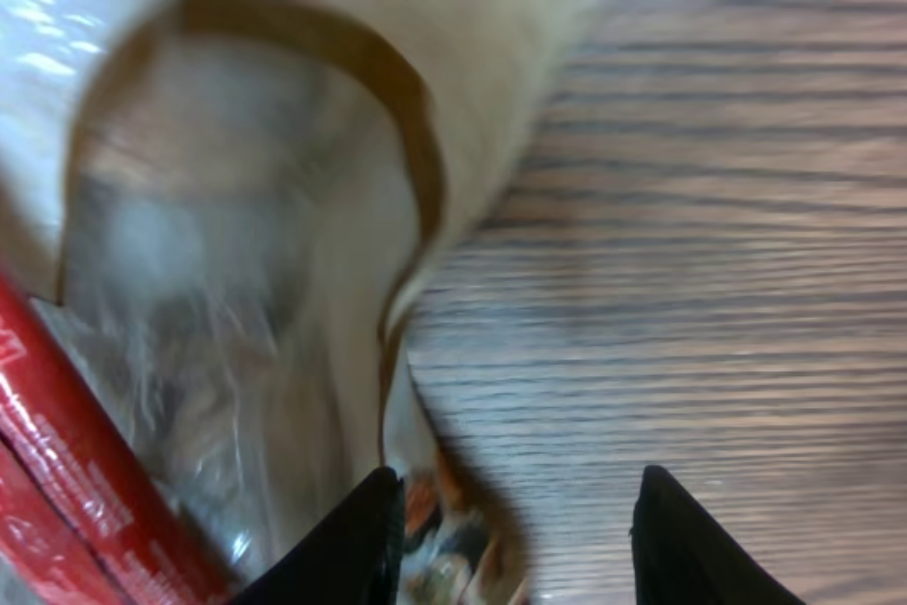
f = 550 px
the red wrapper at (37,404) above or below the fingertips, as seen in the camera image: above
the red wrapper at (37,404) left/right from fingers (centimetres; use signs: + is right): -7.2
